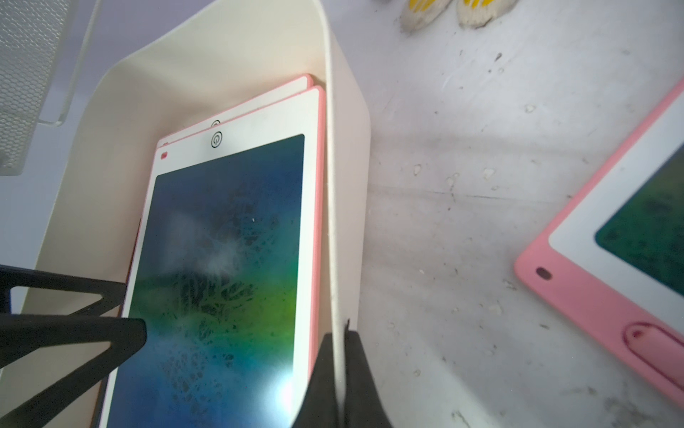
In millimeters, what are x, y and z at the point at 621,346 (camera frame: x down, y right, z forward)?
(42, 92, 78)

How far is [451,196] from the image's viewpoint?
11.8 centimetres

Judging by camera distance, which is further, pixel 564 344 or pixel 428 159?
pixel 428 159

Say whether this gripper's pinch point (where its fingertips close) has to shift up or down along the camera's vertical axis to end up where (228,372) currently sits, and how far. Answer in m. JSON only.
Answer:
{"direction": "down", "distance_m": 0.036}

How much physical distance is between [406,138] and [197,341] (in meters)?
0.174

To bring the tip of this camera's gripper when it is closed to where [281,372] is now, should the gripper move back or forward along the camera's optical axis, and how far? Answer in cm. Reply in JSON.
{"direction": "forward", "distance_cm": 2.6}

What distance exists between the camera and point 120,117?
202 millimetres

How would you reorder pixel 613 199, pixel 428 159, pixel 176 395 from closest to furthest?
pixel 613 199 < pixel 428 159 < pixel 176 395

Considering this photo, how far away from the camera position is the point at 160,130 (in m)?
0.225

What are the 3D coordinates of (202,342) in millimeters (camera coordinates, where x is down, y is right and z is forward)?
(78, -85, 151)

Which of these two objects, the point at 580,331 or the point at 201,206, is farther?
the point at 201,206

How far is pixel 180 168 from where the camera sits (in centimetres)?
19.4

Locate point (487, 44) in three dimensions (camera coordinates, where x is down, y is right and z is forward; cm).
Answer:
(-7.8, 7.6, 12.1)

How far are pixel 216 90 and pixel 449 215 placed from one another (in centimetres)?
18.8

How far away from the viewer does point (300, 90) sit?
14.7cm

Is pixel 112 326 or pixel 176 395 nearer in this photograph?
pixel 112 326

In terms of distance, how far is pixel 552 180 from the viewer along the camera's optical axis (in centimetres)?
9.6

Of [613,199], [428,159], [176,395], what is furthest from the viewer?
[176,395]

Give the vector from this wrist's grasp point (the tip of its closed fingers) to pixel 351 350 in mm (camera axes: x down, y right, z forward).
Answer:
(-7, 4, -15)

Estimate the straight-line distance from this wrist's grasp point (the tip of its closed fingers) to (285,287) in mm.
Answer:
45

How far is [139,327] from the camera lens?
0.140 meters

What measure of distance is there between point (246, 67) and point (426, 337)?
18.3 cm

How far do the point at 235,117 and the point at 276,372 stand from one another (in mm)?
154

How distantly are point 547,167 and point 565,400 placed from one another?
0.080 m

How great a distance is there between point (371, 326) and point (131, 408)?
0.181 m

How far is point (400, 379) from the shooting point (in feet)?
0.388

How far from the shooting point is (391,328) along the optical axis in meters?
0.125
